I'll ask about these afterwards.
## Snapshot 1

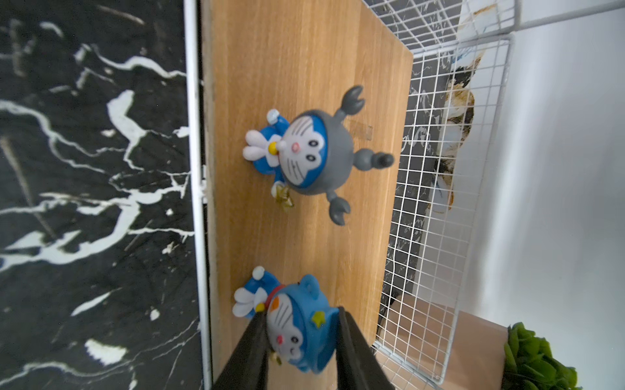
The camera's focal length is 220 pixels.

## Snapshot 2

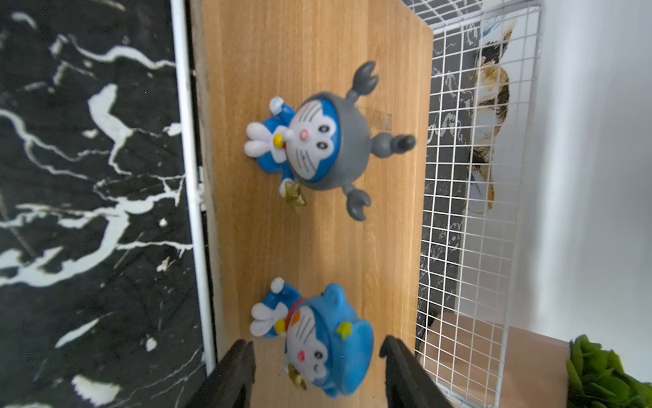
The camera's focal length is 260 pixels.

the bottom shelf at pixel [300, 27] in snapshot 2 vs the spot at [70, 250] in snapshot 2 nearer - The spot at [70, 250] in snapshot 2.
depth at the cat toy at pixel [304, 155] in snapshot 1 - 0.070 m.
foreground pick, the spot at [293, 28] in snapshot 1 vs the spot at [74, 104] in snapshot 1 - The spot at [74, 104] in snapshot 1.
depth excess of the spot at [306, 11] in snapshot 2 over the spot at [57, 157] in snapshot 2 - 0.042 m.
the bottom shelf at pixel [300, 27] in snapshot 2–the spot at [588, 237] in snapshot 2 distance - 0.414 m.
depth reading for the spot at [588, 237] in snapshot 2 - 0.330 m.
